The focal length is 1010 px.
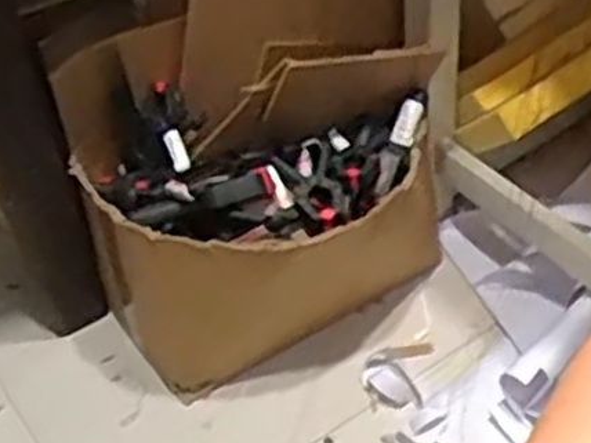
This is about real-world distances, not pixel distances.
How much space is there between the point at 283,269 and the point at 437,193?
0.848 feet

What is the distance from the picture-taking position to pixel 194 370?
4.353 feet

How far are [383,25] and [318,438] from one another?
1.805 feet

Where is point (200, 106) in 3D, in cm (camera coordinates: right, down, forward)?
(-11.5, -14.1, 125.0)

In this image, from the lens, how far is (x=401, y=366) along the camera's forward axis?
1.30 metres

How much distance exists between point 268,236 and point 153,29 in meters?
0.30

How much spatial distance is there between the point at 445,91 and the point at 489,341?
0.33m

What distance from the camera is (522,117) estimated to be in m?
1.25

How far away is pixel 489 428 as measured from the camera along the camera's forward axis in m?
1.23

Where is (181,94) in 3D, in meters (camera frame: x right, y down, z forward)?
(-0.136, -0.153, 1.227)

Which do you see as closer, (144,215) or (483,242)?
(144,215)

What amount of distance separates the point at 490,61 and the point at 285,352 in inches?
18.80

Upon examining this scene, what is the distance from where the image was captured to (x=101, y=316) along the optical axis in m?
1.43

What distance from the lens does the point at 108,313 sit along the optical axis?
1.41m

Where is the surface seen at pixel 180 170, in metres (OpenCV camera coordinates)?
(-0.138, -0.062, 1.230)

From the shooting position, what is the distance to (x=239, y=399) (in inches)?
51.39

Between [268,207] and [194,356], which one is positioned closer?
[268,207]

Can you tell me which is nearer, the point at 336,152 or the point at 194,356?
the point at 336,152

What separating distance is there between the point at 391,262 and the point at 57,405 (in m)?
0.49

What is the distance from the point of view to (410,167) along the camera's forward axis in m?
1.24

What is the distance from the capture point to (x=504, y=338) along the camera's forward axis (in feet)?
4.25
